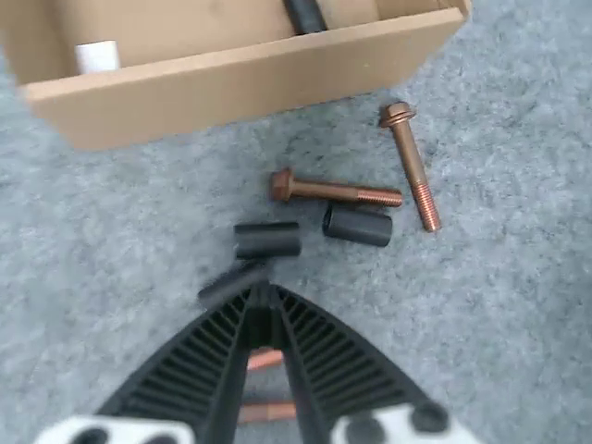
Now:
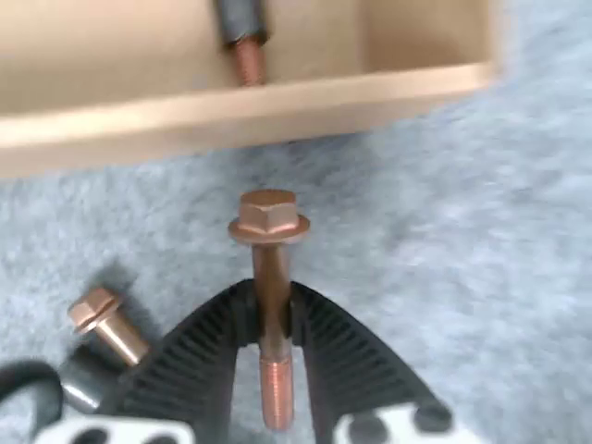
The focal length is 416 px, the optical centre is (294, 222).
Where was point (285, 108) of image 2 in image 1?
[361, 34]
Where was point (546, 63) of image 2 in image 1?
[509, 35]
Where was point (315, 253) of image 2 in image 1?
[375, 171]
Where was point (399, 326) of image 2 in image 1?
[443, 219]
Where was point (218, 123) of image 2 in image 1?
[326, 47]
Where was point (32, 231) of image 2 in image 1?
[194, 168]
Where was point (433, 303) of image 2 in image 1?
[465, 201]
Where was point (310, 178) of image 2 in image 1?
[364, 122]
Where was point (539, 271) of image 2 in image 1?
[538, 173]
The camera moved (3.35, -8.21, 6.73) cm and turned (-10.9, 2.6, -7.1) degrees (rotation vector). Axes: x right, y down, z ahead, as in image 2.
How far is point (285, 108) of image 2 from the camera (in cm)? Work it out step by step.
In image 1: (361, 34)
Lens distortion: small
With the camera's turn undone = (361, 34) rotated by (10.9, -2.6, 7.1) degrees = (378, -59)
Disparity in y = -59 - 108 = -167 px
Pixels from centre = -59 - 222 = -281 px
Depth = (focal length * move down - pixels from centre * move ahead) / disparity = (416 * (-8.21) - (-281) * 6.73) / (-167) = (-3415.36 - (-1891.13)) / (-167) = -1524.23 / (-167) = 9.1 cm
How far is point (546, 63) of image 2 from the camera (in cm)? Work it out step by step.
In image 1: (509, 35)
Lens distortion: small
With the camera's turn undone = (509, 35) rotated by (10.9, -2.6, 7.1) degrees = (535, -33)
Disparity in y = -33 - 63 = -96 px
Pixels from centre = -33 - 222 = -255 px
Depth = (focal length * move down - pixels from centre * move ahead) / disparity = (416 * (-8.21) - (-255) * 6.73) / (-96) = (-3415.36 - (-1716.15)) / (-96) = -1699.21 / (-96) = 17.7 cm
